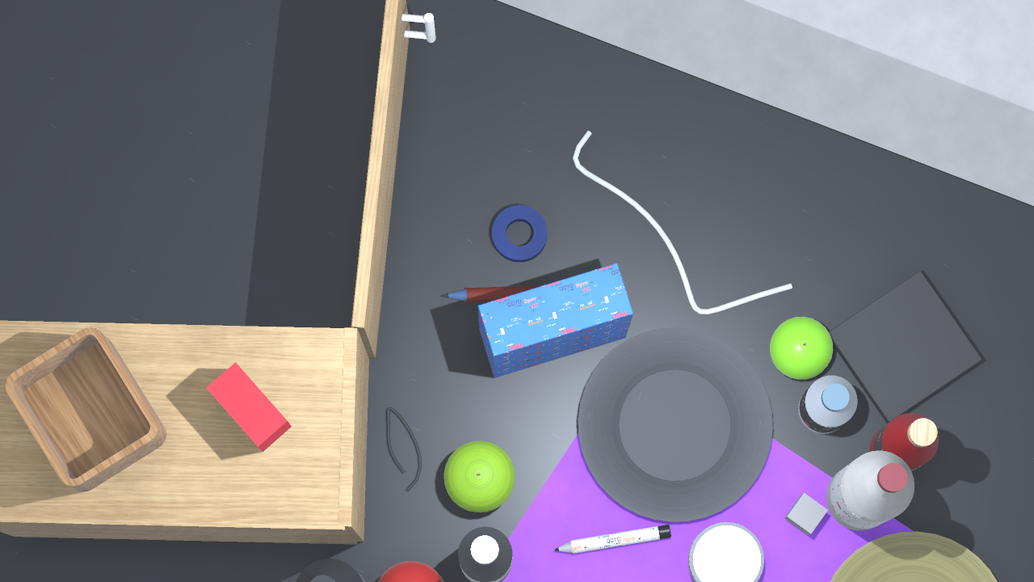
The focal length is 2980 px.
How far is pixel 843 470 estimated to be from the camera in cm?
330.6

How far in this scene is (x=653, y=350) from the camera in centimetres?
342.8

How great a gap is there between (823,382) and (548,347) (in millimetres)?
313

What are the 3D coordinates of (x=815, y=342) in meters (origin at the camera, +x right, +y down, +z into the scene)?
(0.339, 0.058, 3.377)

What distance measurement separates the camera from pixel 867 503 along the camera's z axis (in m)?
3.204

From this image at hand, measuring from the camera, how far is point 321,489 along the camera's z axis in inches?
123.39

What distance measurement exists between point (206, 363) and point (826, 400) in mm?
689

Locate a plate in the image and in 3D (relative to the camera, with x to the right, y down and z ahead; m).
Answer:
(675,424), at (0.183, 0.154, 3.424)

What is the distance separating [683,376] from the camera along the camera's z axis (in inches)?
135.10

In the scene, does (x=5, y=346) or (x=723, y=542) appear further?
(x=723, y=542)

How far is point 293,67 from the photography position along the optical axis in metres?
3.485

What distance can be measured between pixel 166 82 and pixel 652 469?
0.724m

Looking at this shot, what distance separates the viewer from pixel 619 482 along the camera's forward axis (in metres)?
3.405

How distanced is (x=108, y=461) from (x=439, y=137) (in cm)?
63.8

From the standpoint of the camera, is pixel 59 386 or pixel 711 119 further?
pixel 711 119

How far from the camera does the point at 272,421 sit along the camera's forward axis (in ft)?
10.109

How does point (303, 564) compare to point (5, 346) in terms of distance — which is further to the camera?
point (303, 564)

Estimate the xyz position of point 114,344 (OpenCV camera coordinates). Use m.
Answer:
(-0.427, 0.057, 3.155)
